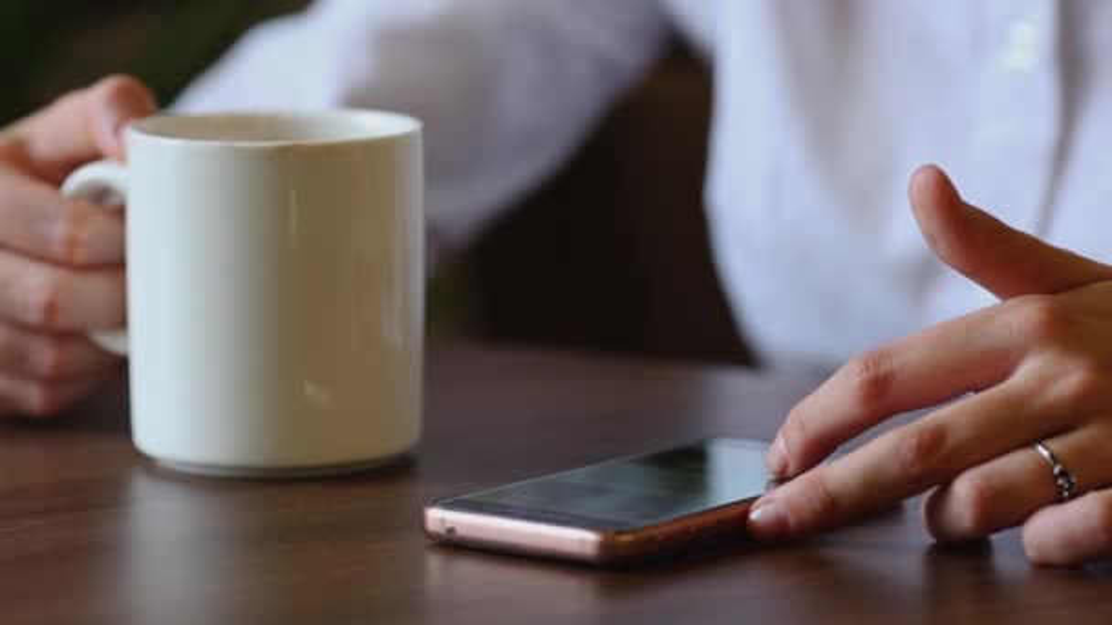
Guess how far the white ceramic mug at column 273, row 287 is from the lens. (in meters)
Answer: Around 0.729 m
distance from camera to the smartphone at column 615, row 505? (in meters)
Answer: Around 0.676 m
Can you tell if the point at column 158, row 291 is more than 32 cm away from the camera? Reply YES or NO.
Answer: YES
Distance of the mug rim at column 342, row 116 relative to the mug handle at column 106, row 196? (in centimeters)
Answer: Around 7.9 cm
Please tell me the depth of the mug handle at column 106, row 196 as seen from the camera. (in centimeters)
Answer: Around 81.7 cm
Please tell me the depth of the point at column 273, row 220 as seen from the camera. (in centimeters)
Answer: Around 72.5 cm
